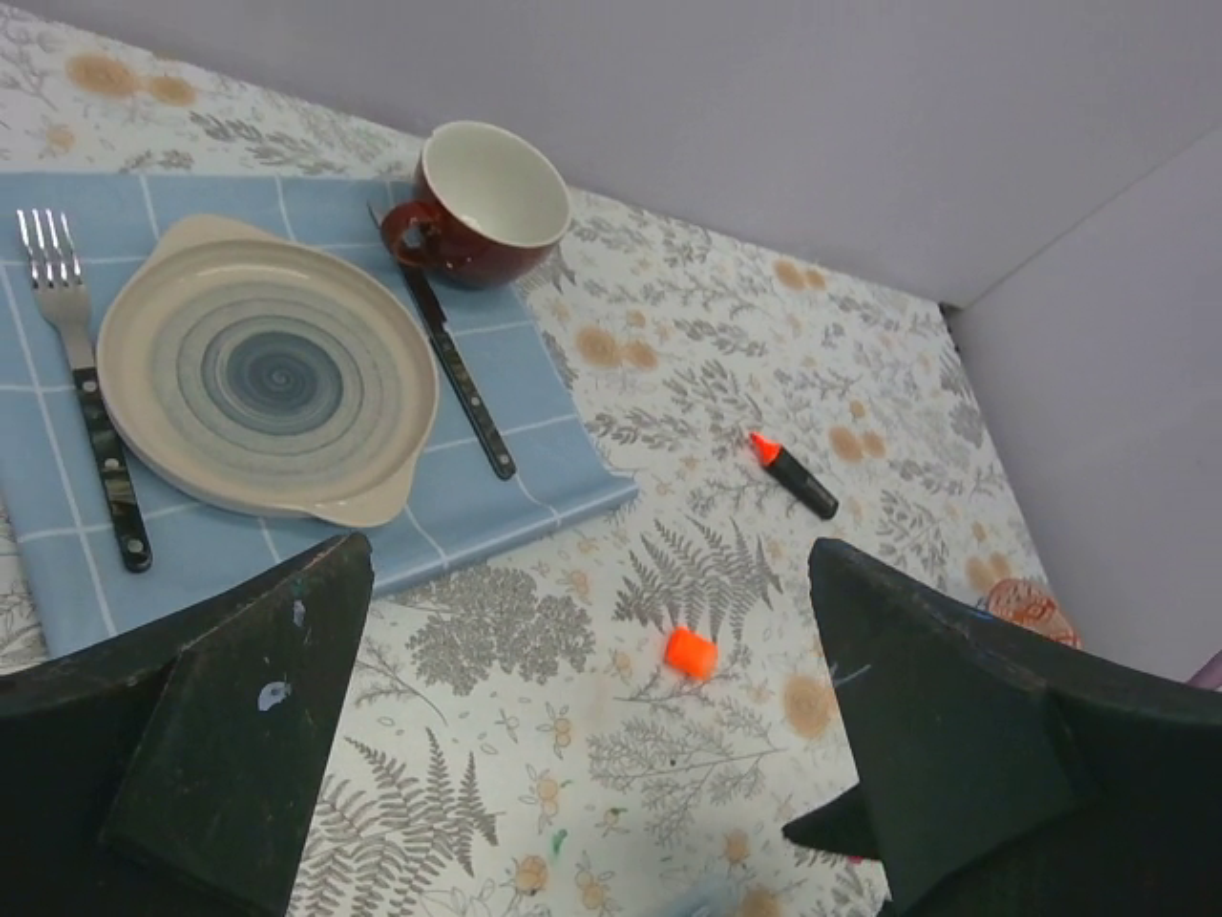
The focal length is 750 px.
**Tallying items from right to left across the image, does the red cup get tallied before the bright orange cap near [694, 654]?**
No.

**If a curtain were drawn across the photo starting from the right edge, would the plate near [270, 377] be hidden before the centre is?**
No.

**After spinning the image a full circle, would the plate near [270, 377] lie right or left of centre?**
Left.

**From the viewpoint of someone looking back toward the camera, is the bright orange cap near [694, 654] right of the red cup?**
No.

